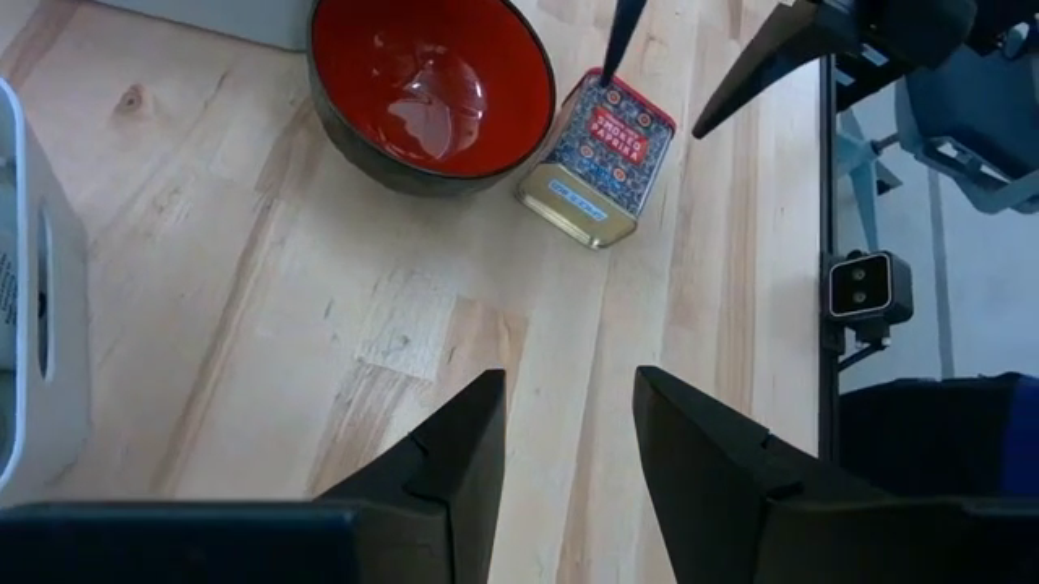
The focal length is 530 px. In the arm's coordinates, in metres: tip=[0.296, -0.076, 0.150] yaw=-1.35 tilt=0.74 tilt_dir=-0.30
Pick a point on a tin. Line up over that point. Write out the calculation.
Tin: at (599, 138)
Spot straight below the gripper: (405, 421)
Error right in the image ≈ 0.089 m
Error up in the image ≈ 0.152 m
Image right, in the arm's axes = (cos(yaw), sin(yaw)) = (cos(-1.35), sin(-1.35)) = (0.219, -0.976)
Image up, in the arm's axes = (-sin(yaw), cos(yaw)) = (0.976, 0.219)
Move = error right × image right + error up × image up = 0.089 × (0.219, -0.976) + 0.152 × (0.976, 0.219) = (0.168, -0.054) m
New position = tip + move = (0.296, -0.076) + (0.168, -0.054) = (0.464, -0.130) m
Distance to move = √(0.168² + (-0.054)²) = 0.176 m
Already lined up (within 0.02 m)? 0.176 ≥ 0.02, so no
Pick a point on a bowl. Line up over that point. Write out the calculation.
Bowl: at (432, 81)
Spot straight below the gripper: (405, 421)
Error right in the image ≈ -0.004 m
Error up in the image ≈ 0.169 m
Image right, in the arm's axes = (cos(yaw), sin(yaw)) = (cos(-1.35), sin(-1.35)) = (0.219, -0.976)
Image up, in the arm's axes = (-sin(yaw), cos(yaw)) = (0.976, 0.219)
Move = error right × image right + error up × image up = -0.004 × (0.219, -0.976) + 0.169 × (0.976, 0.219) = (0.164, 0.041) m
New position = tip + move = (0.296, -0.076) + (0.164, 0.041) = (0.460, -0.035) m
Distance to move = √(0.164² + 0.041²) = 0.169 m
Already lined up (within 0.02 m)? 0.169 ≥ 0.02, so no
